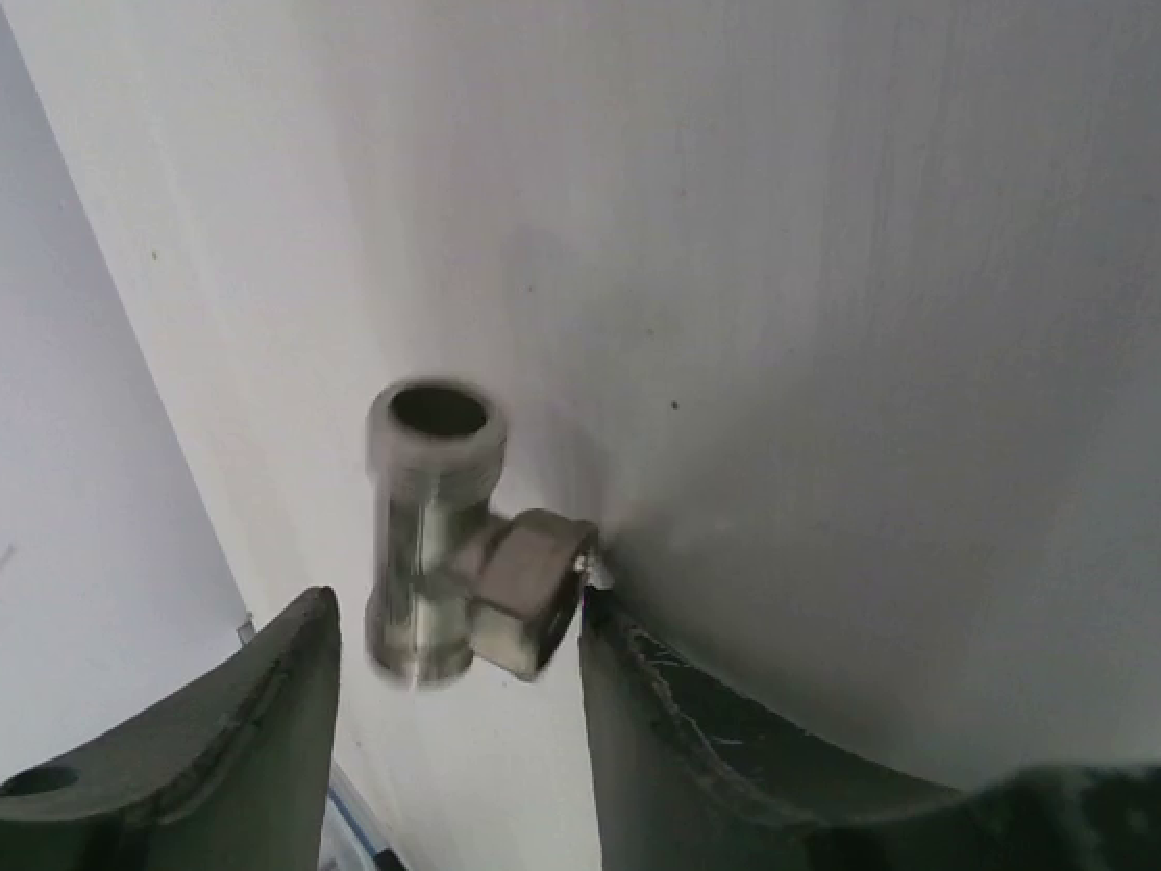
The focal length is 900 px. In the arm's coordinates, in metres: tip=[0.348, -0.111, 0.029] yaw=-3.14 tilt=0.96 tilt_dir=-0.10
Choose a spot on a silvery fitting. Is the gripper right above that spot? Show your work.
Silvery fitting: at (436, 532)
Where the gripper would land: (459, 610)
Gap right in the picture: about 0.005 m (as if seen from straight overhead; perspective puts the point's pixel left of the landing spot)
Gap up in the picture: about 0.029 m
Picture right, in the arm's axes = (cos(yaw), sin(yaw)) = (cos(-3.14), sin(-3.14)) = (-1.000, -0.002)
Picture up, in the arm's axes = (-sin(yaw), cos(yaw)) = (0.002, -1.000)
Move = gap right * picture right + gap up * picture up = 0.005 * (-1.000, -0.002) + 0.029 * (0.002, -1.000) = (-0.005, -0.029) m
Target = tip + move = (0.348, -0.111) + (-0.005, -0.029) = (0.343, -0.140) m
Length of the move = sqrt((-0.005)^2 + (-0.029)^2) = 0.029 m
Lined up (within 0.02 m)? 0.029 >= 0.02, so no
